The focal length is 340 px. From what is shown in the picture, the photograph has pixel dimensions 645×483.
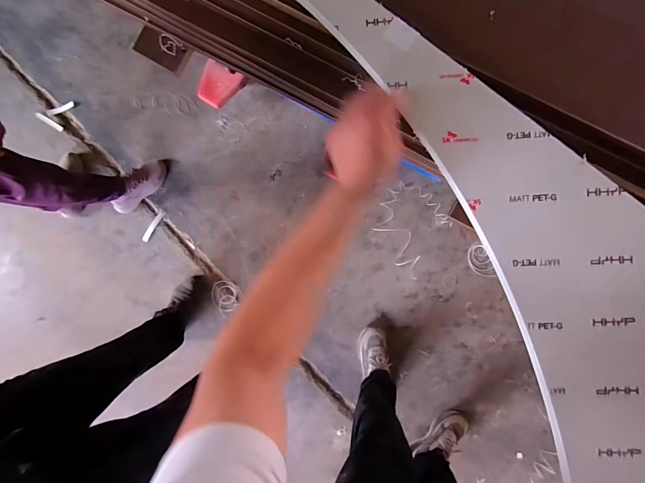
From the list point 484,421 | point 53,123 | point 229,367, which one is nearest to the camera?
point 229,367

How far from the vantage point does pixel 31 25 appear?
1424 millimetres

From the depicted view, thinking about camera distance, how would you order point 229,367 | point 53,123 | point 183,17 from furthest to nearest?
1. point 53,123
2. point 183,17
3. point 229,367

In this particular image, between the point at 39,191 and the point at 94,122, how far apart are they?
570mm

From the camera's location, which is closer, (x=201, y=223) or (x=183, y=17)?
(x=183, y=17)

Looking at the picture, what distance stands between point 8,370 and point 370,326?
5.076 ft

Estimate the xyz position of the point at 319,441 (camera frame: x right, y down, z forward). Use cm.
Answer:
(-1.2, 78.4, 131.8)

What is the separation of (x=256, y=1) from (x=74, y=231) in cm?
160.9

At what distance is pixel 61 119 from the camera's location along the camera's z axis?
1.443 meters

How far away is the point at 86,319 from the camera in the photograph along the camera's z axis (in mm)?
1383

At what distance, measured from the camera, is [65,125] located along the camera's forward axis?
4.714 ft

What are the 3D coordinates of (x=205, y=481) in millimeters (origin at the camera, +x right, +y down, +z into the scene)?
(-77, 160, 223)

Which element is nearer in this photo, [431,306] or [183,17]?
[183,17]

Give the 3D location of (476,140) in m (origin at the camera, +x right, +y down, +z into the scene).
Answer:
(0.198, -0.130, 0.432)

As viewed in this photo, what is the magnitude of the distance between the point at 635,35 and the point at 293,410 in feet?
4.595

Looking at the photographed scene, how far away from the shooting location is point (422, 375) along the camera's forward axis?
1298 millimetres

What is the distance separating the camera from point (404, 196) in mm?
1322

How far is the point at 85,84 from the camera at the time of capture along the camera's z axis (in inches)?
55.20

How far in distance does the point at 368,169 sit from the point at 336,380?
3.664ft

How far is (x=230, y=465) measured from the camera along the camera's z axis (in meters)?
0.236

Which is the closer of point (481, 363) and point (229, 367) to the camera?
point (229, 367)

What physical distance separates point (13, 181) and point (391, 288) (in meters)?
1.233

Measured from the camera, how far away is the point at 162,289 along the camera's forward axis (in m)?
1.525
